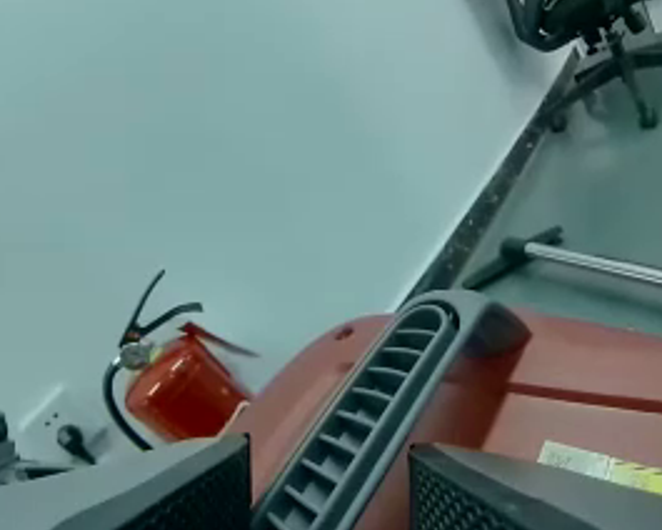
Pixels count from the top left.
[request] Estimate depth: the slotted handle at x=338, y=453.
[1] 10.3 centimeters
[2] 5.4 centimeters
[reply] 1
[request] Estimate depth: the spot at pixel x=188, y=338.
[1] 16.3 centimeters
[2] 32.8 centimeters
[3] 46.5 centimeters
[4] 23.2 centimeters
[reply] 3
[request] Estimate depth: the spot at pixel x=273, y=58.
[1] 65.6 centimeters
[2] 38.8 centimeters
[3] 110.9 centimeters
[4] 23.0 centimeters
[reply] 1
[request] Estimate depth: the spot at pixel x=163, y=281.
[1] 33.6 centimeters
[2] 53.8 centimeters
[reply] 2
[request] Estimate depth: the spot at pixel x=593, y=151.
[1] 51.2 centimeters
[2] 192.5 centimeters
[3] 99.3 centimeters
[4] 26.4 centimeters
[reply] 3
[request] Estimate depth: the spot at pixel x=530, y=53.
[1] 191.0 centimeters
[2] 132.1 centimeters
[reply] 2
